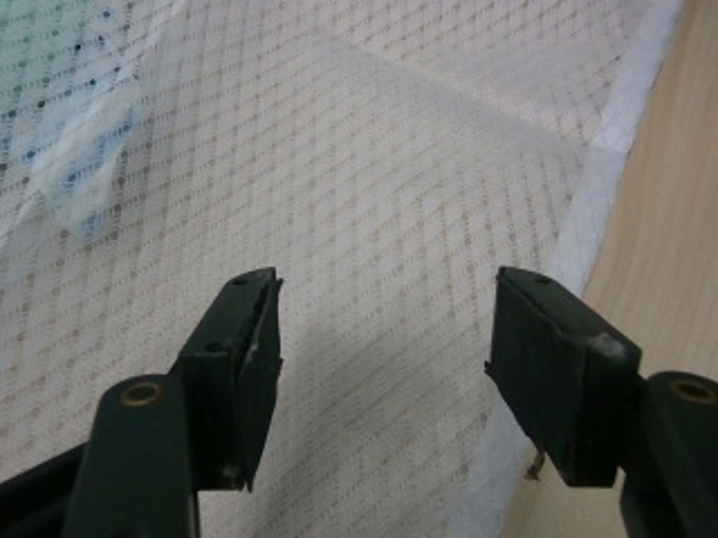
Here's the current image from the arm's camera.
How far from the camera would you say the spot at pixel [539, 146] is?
Roughly 156 millimeters.
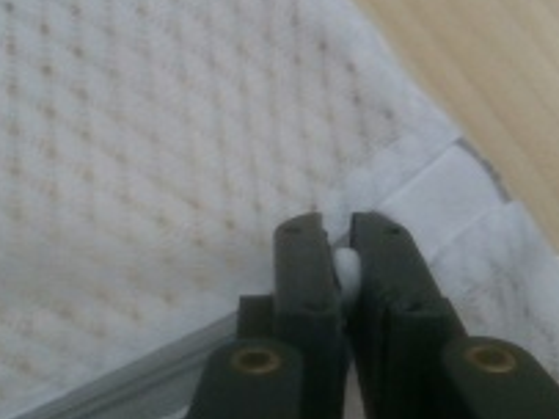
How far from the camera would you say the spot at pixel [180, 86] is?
Roughly 134 millimeters.
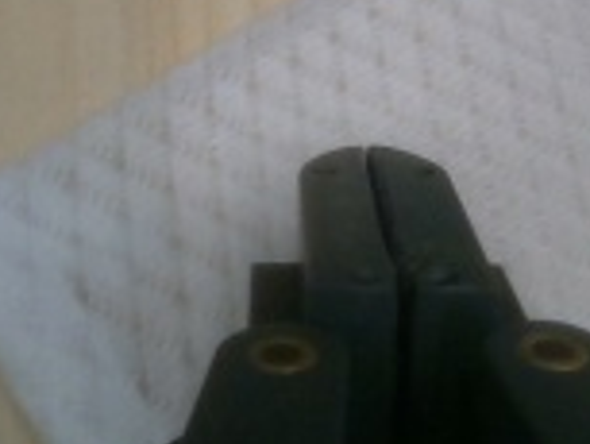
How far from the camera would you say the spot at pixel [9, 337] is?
Roughly 111 millimeters.
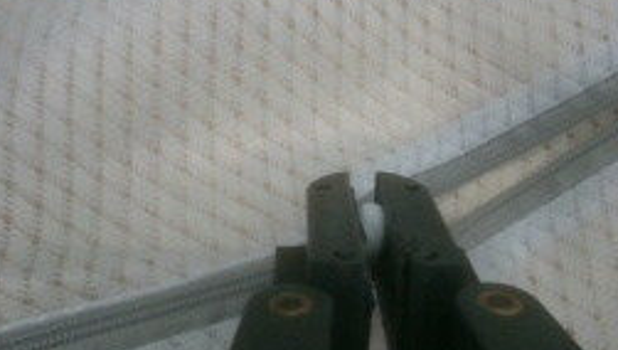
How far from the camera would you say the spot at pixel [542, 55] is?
Roughly 147 millimeters.
